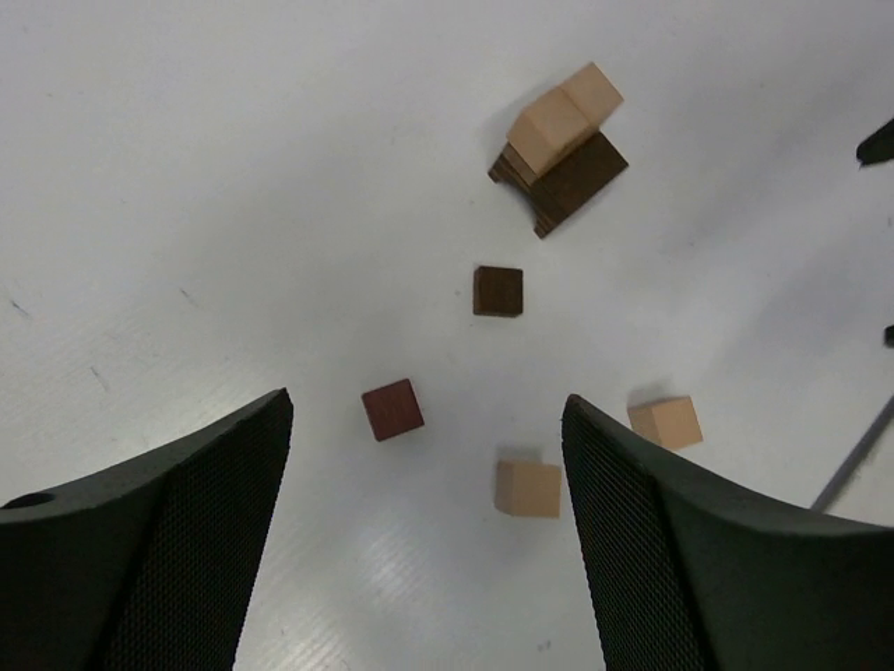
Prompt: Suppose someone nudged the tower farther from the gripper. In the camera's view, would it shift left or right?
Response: right

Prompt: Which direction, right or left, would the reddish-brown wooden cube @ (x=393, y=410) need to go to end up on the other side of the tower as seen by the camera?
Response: right

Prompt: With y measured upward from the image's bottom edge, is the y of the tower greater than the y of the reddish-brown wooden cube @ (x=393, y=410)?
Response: yes

